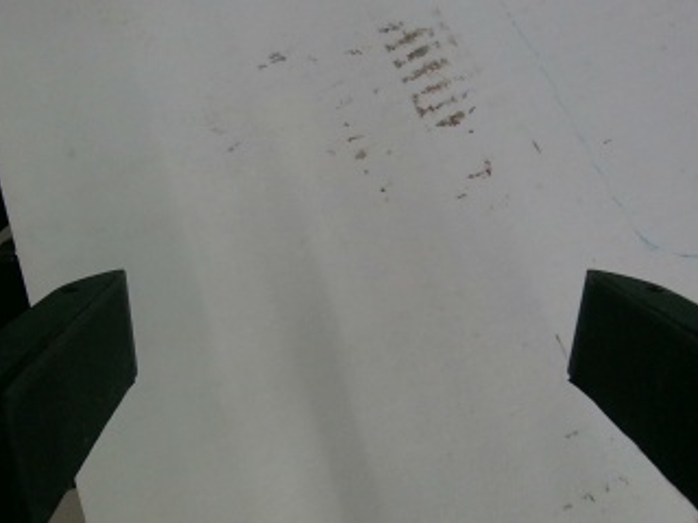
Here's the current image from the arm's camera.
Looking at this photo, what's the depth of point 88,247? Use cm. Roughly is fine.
23
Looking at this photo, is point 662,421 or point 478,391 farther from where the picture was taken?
point 478,391
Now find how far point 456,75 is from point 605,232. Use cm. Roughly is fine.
11
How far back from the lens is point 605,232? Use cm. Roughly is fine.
26
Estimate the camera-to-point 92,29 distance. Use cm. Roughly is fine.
26
